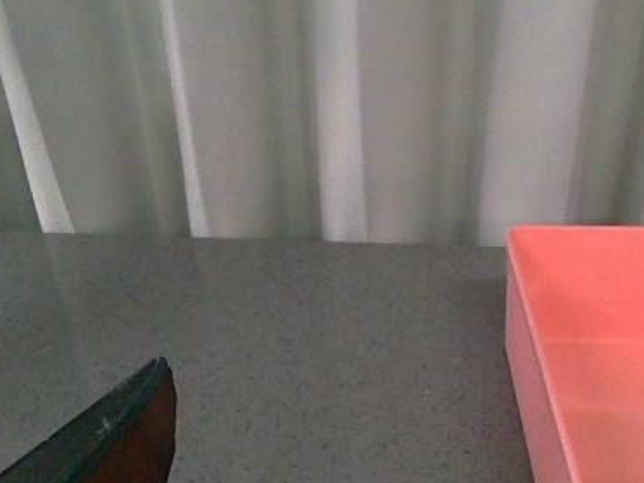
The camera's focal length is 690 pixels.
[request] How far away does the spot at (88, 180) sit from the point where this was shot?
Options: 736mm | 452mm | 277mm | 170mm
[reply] 736mm
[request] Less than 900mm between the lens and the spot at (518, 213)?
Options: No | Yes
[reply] Yes
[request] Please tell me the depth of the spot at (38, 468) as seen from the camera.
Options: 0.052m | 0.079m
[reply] 0.079m
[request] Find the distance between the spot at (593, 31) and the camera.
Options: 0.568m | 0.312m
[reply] 0.568m
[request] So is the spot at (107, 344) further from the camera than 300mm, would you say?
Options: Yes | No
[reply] Yes
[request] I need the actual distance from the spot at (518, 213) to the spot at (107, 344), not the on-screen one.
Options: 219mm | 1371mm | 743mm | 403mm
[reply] 403mm
